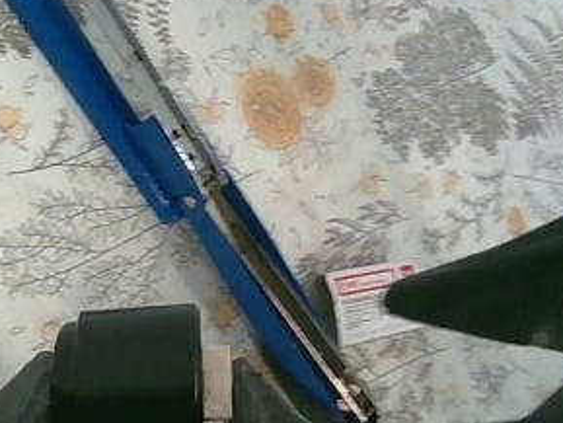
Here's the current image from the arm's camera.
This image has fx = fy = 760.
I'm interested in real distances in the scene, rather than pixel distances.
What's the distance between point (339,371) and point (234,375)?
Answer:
Straight-line distance, point (339,371) to point (234,375): 0.239 m.
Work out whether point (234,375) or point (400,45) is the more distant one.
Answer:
When point (234,375) and point (400,45) are compared by camera distance, the farther is point (400,45).
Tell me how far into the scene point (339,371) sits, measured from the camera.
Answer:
Point (339,371) appears at a camera distance of 0.365 m.
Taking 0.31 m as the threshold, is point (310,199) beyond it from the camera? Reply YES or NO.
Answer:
YES
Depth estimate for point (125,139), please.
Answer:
Point (125,139) is at a depth of 0.343 m.
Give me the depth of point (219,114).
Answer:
From the viewpoint of this photo, point (219,114) is 0.394 m away.
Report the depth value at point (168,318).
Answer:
The distance between the lens and point (168,318) is 0.143 m.
